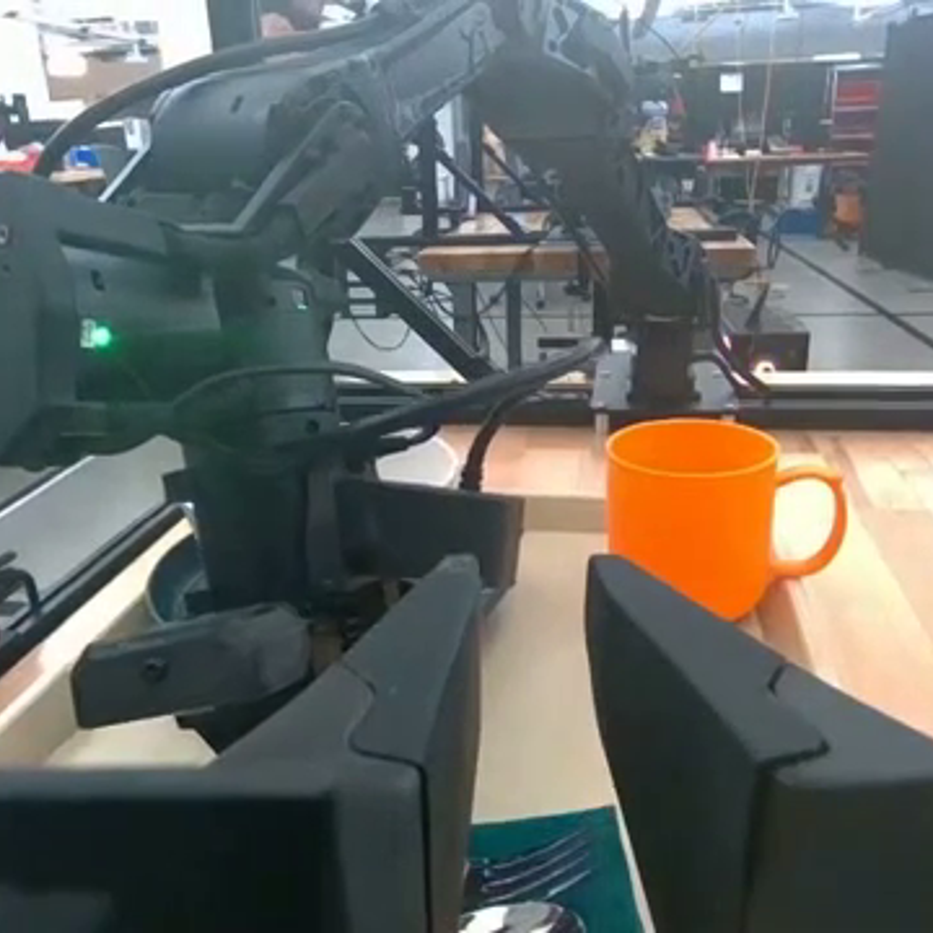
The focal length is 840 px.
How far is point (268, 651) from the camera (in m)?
0.216
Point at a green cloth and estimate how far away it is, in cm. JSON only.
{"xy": [599, 890], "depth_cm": 27.7}
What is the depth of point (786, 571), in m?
0.444
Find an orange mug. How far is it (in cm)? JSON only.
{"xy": [675, 478], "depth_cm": 39.8}
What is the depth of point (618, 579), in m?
0.096
